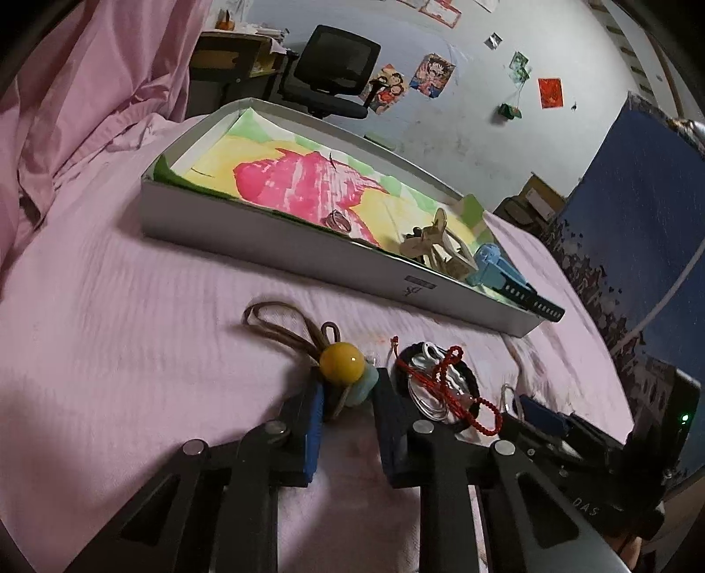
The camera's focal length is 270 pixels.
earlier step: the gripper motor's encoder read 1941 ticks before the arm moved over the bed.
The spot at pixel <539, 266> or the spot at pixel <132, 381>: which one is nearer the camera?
the spot at pixel <132, 381>
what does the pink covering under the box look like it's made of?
it looks like soft woven fabric.
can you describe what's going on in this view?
a black two-fingered gripper is reaching over a bed with a pink sheet, with a small beaded item between its fingertips. beyond it there's a shallow box with a colorful lining and a few small things inside, and a coiled red cord and other trinkets lie on the sheet. in the background there's a black office chair, a desk and a pale wall with pictures stuck on it.
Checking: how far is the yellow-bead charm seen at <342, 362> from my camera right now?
100 mm
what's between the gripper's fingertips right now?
a small item with a round yellow bead and a brown cord loop.
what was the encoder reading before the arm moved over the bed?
it was 1941 ticks.
